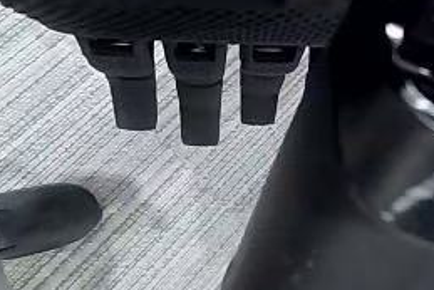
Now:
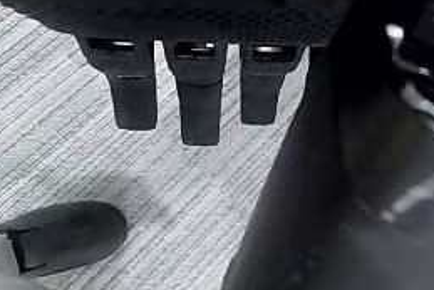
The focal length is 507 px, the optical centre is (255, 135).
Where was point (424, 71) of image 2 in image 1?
on the gripper
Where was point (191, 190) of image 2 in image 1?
[164, 172]
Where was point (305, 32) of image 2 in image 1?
on the gripper
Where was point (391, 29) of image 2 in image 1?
on the gripper
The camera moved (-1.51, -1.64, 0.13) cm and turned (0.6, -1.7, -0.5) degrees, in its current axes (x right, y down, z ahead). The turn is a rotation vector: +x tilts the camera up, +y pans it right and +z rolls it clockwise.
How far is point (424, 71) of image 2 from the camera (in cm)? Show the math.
Same point in image 1: it moves with the camera, so can't triangulate
Depth by eye ≈ 6.1 cm
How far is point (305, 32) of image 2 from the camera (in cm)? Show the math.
Same point in image 1: it moves with the camera, so can't triangulate
Depth by eye ≈ 7.9 cm
